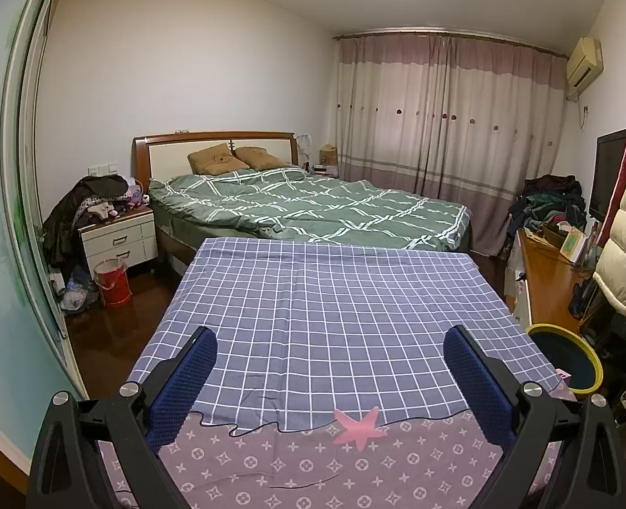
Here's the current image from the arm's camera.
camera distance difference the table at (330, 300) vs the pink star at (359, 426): 0.23 meters.
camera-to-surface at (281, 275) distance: 0.55 meters.
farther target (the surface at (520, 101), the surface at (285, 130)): The surface at (285, 130).
